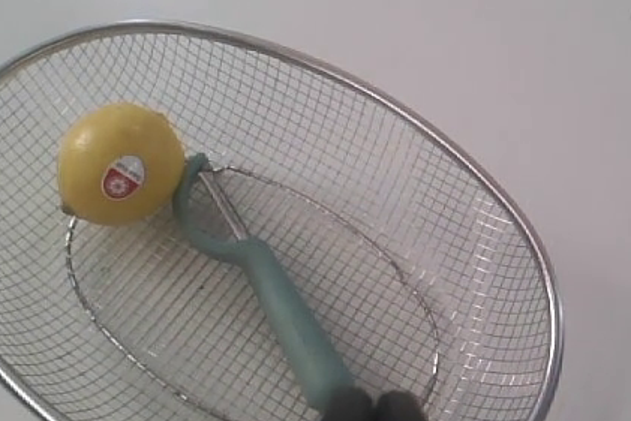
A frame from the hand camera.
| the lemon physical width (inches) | 2.3 |
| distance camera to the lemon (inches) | 13.6 |
